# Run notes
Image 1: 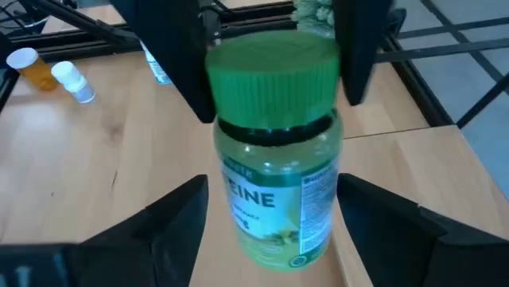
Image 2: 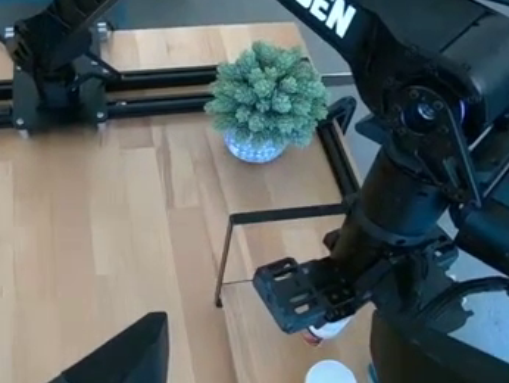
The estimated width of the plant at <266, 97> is fourteen centimetres.
